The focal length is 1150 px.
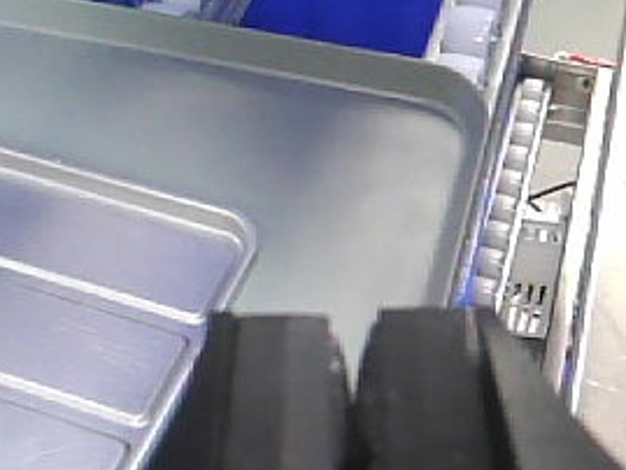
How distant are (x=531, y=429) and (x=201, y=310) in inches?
14.76

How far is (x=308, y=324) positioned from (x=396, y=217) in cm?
38.6

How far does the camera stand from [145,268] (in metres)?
0.48

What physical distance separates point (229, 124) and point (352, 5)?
91.1 centimetres

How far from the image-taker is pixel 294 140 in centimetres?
53.0

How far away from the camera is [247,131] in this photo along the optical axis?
1.751 feet

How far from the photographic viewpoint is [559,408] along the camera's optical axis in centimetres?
9.9

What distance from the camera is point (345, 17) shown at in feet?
4.66

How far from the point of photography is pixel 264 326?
0.11 meters

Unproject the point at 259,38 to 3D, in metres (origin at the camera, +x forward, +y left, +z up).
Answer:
(0.555, 0.026, 0.095)

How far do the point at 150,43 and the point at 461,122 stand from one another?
0.530 ft

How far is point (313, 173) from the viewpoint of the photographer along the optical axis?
1.687ft

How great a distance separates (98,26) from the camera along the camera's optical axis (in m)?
0.58

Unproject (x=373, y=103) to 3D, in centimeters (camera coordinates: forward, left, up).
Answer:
(54.6, -2.9, 6.2)

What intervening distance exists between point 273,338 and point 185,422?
0.54 inches

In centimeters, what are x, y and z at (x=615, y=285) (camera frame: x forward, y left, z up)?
(40.8, -10.6, -1.7)

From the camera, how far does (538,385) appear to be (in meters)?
0.10
